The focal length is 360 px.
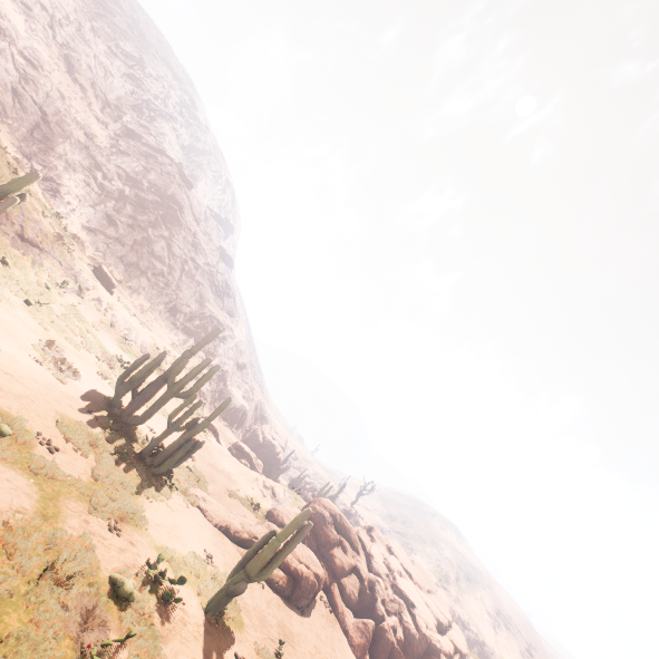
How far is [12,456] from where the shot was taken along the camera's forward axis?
24.3 feet

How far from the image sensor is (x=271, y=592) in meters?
14.0

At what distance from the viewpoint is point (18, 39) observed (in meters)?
37.4

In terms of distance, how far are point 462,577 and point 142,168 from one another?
85.6m

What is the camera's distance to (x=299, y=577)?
595 inches

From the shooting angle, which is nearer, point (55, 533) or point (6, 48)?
point (55, 533)

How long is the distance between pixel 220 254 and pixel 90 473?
187 ft

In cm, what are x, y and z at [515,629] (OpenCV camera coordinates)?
(3200, 5175, 6235)

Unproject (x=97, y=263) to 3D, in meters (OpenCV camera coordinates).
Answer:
(-22.96, -6.52, 34.85)

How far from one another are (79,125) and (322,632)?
5557 centimetres

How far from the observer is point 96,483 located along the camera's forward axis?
949cm

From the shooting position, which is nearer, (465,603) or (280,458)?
(280,458)

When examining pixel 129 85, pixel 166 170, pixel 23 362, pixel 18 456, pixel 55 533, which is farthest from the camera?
pixel 129 85

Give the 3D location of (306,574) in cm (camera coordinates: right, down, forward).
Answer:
(-104, 1049, 1532)

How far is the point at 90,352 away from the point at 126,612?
50.8 ft

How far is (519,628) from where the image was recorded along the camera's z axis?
63432mm

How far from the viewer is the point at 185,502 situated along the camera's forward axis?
1384 cm

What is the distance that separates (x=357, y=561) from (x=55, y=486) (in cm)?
1823

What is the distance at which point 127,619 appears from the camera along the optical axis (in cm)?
657

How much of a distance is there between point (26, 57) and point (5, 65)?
223 inches

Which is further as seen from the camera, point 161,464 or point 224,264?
point 224,264

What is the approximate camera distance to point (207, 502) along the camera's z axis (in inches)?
596

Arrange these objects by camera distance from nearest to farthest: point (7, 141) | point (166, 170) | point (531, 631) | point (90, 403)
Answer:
point (90, 403) < point (7, 141) < point (166, 170) < point (531, 631)
